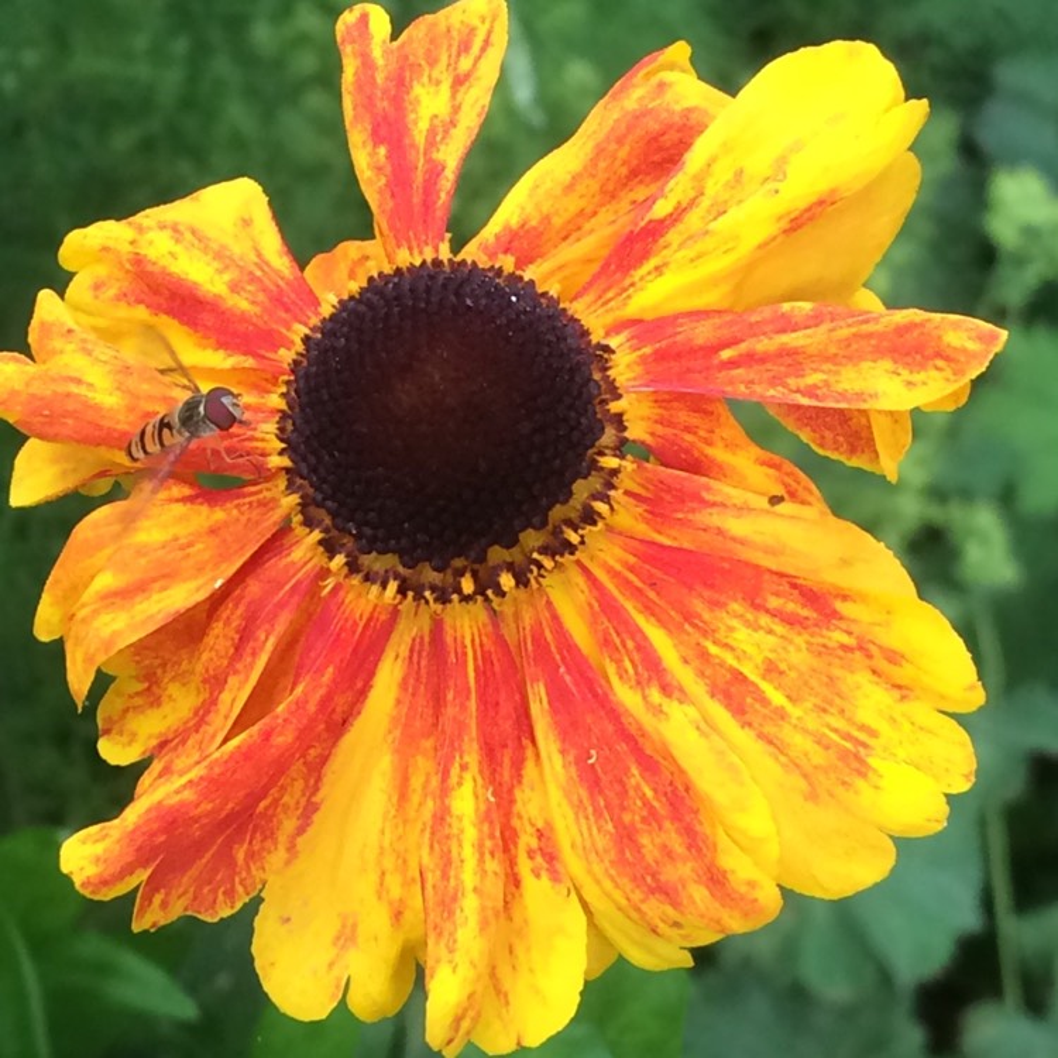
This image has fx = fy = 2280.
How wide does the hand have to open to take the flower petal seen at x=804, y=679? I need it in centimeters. About 1.4 cm across.
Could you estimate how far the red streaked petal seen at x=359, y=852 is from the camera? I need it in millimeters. Somewhere near 136 mm.
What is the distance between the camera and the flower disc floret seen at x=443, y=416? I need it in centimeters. About 13.7 cm from the camera.
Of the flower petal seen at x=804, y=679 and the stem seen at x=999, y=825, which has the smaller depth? The flower petal sits closer.
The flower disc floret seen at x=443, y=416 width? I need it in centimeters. I'd say 2.1 cm.
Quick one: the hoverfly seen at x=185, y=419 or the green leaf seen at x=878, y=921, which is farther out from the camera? The green leaf, it's more distant.
